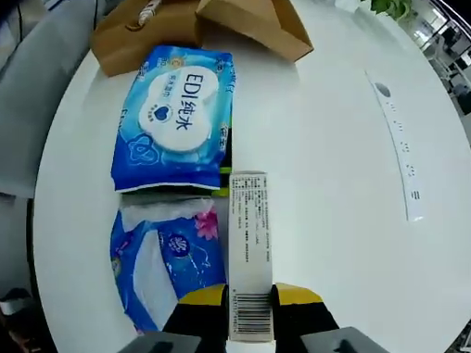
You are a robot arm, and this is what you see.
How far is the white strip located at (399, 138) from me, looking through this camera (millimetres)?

251mm

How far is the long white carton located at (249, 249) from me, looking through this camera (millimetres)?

120mm

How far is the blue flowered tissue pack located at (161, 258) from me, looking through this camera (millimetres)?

125mm

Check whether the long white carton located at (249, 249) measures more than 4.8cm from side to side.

nope

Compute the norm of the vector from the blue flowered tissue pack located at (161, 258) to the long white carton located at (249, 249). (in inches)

2.5in

